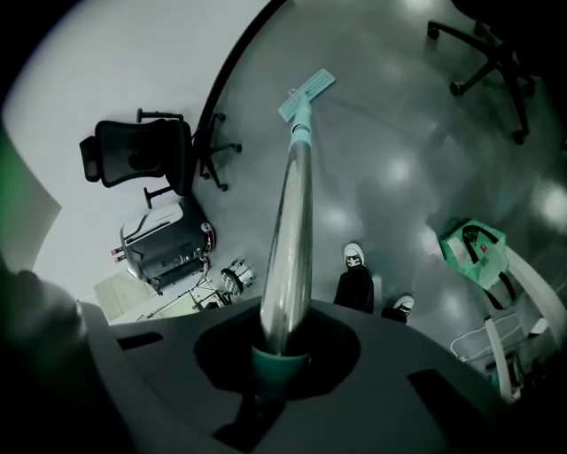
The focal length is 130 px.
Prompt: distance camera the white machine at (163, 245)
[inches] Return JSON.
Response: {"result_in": 45.5}

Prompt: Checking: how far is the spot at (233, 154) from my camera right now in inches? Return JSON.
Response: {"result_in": 38.3}

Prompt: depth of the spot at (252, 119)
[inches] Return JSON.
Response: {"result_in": 30.4}

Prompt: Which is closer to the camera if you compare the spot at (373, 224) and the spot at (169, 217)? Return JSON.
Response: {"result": "spot at (373, 224)"}

